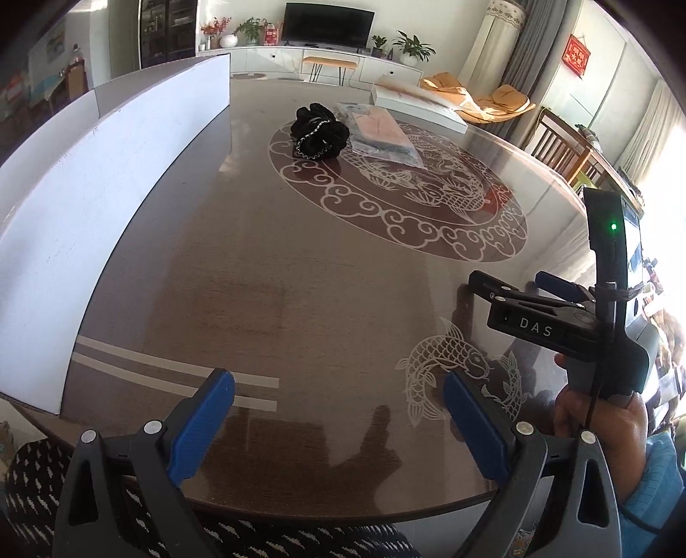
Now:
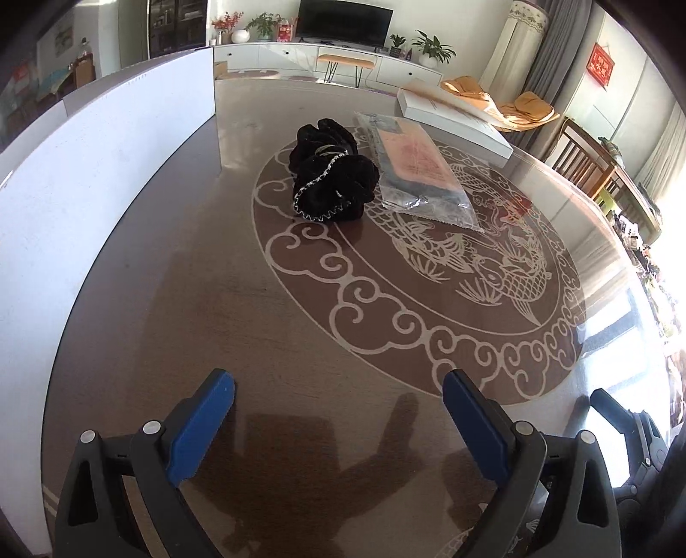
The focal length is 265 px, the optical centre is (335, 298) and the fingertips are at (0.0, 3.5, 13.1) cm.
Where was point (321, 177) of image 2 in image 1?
[314, 132]
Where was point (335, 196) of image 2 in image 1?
[322, 143]
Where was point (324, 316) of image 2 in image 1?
[317, 199]
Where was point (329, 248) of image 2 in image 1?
[319, 172]
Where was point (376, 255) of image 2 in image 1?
[348, 176]
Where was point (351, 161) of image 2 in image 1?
[332, 124]
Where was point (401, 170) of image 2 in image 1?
[367, 134]
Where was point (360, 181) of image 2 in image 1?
[338, 134]
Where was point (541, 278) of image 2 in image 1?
[478, 201]
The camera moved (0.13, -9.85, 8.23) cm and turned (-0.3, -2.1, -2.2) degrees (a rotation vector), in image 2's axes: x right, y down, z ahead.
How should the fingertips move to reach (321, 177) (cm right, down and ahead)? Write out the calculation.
Same point in image 1: (314, 132)
Lens distortion: too large to triangulate
Estimated depth ~ 15.5 cm
Right of the camera ~ -0.9 cm
Down from the camera ~ -7.6 cm
From the fingertips = (right, down, depth) - fingertips = (-0.9, -7.6, 15.5) - (0.0, 3.5, 13.1) = (-0.9, -11.1, 2.4) cm
Would closing now pinch that exact spot? no
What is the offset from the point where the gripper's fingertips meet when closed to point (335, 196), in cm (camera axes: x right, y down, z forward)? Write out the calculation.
Same point in image 1: (322, 143)
Lens distortion: too large to triangulate
Estimated depth ~ 16.2 cm
Right of the camera ~ 0.0 cm
Down from the camera ~ -6.5 cm
From the fingertips = (right, down, depth) - fingertips = (0.0, -6.5, 16.2) - (0.0, 3.5, 13.1) = (0.0, -10.0, 3.1) cm
Would closing now pinch that exact spot? no
